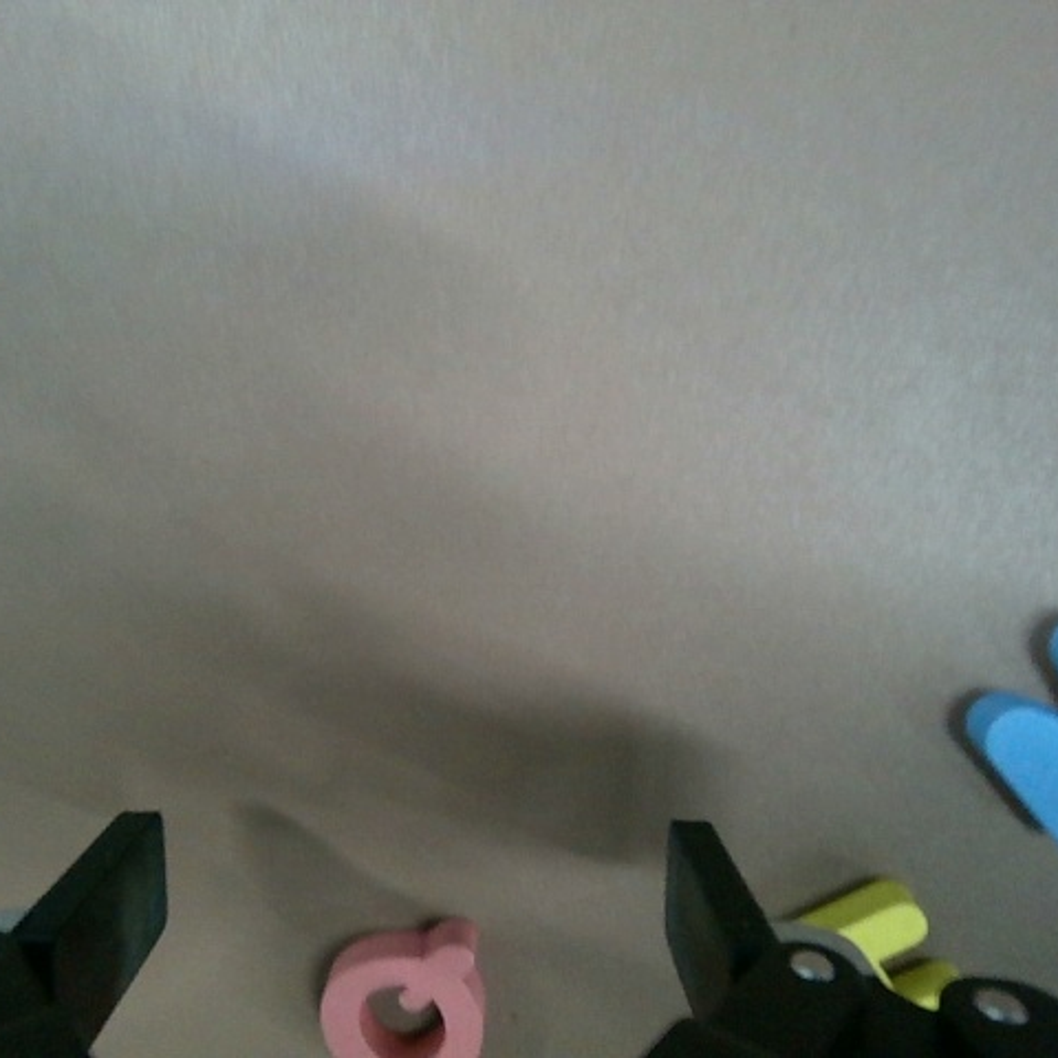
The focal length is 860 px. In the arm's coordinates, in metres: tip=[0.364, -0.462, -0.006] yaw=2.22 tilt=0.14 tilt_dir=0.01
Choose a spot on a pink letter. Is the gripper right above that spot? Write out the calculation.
Pink letter: pixel (402, 999)
Spot straight below the gripper: (419, 857)
Gap right in the image ≈ -0.004 m
Gap up in the image ≈ -0.026 m
Image right, in the arm's axes = (cos(yaw), sin(yaw)) = (cos(2.22), sin(2.22)) = (-0.605, 0.797)
Image up, in the arm's axes = (-sin(yaw), cos(yaw)) = (-0.797, -0.605)
Move = gap right × image right + gap up × image up = -0.004 × (-0.605, 0.797) + (-0.026) × (-0.797, -0.605) = (0.023, 0.013) m
New position = tip + move = (0.364, -0.462) + (0.023, 0.013) = (0.387, -0.449) m
Length of the move = √(0.023² + 0.013²) = 0.026 m
Lined up (within 0.02 m)? 0.026 ≥ 0.02, so no
